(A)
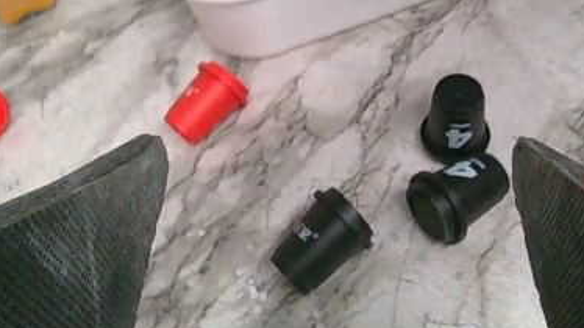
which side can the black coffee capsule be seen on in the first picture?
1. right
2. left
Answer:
1
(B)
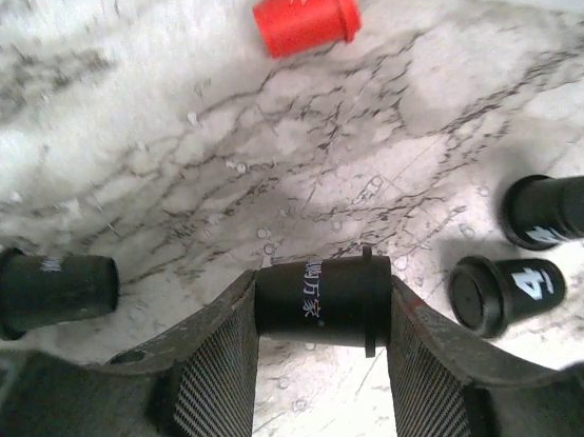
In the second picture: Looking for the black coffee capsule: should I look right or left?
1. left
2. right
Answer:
2
